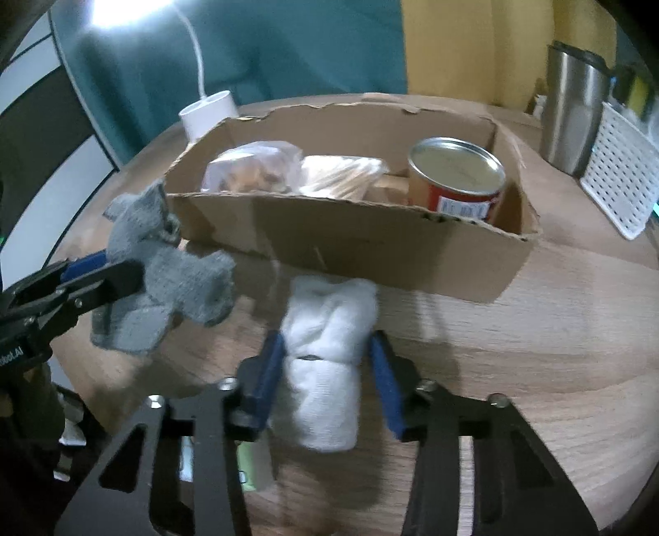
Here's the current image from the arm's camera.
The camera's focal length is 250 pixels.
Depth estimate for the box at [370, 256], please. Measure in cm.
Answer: Somewhere near 13.2 cm.
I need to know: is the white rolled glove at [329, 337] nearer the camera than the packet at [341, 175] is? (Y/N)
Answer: Y.
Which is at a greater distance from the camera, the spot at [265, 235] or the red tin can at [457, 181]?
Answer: The spot at [265, 235] is the more distant one.
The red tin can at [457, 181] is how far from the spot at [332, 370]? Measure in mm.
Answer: About 104 mm, straight-line.
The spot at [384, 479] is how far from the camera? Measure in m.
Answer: About 0.092 m.
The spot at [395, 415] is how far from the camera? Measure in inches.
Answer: It's about 2.7 in away.
